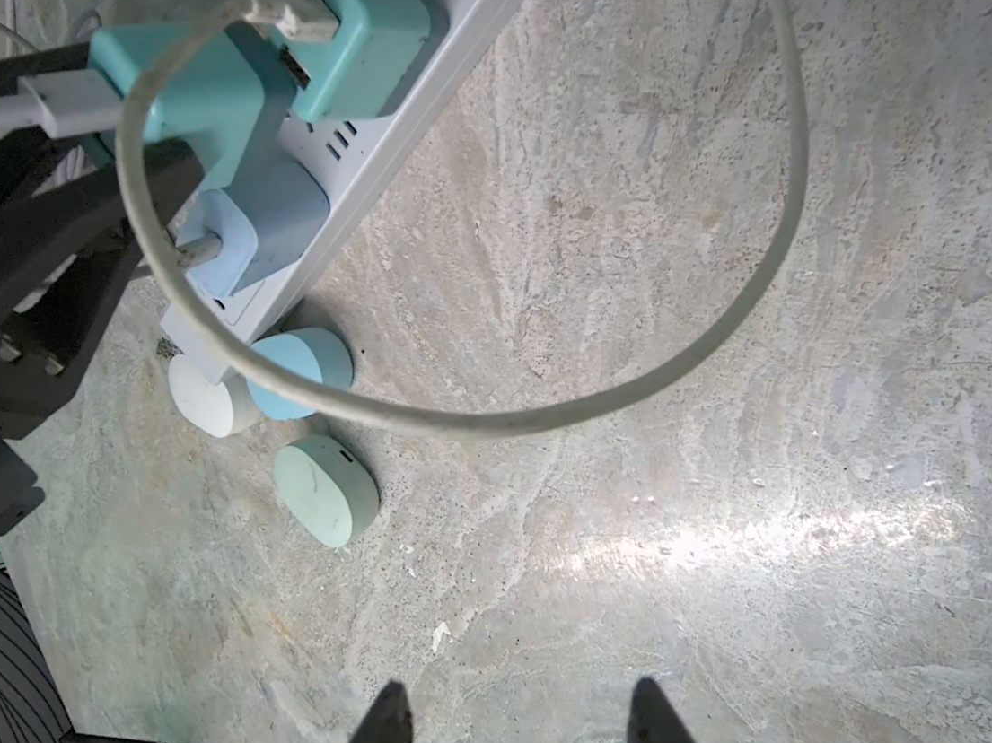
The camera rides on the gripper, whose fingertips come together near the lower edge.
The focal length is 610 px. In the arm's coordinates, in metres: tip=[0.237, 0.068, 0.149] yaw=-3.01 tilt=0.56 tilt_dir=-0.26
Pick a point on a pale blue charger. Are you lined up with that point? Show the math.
Pale blue charger: pixel (307, 350)
Where the gripper would land: (718, 419)
Gap right in the image: about -0.183 m
Gap up in the image: about 0.007 m
Image right, in the arm's axes = (cos(yaw), sin(yaw)) = (cos(-3.01), sin(-3.01)) = (-0.991, -0.131)
Image up, in the arm's axes = (-sin(yaw), cos(yaw)) = (0.131, -0.991)
Move = gap right * image right + gap up * image up = -0.183 * (-0.991, -0.131) + 0.007 * (0.131, -0.991) = (0.182, 0.017) m
Target = tip + move = (0.237, 0.068) + (0.182, 0.017) = (0.419, 0.085) m
Length of the move = sqrt(0.182^2 + 0.017^2) = 0.183 m
Lined up (within 0.02 m)? 0.183 >= 0.02, so no
